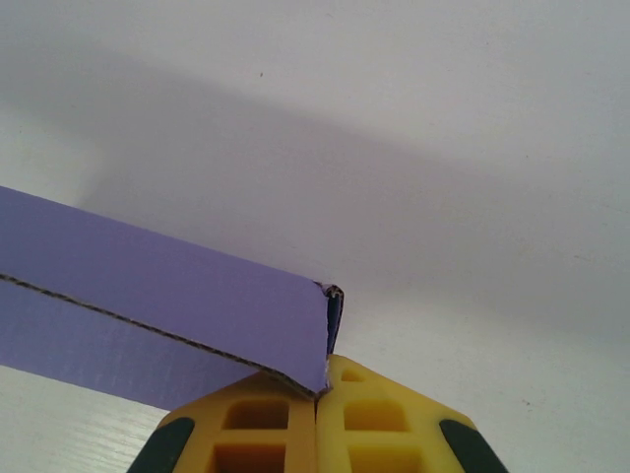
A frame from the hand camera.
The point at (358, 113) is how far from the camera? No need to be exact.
22 centimeters

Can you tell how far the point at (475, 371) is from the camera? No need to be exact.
20 centimeters

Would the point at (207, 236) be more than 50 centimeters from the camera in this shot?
no

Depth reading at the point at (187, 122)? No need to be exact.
22 centimeters

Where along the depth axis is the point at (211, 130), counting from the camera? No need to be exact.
22 centimeters

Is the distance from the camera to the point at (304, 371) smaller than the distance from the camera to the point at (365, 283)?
yes

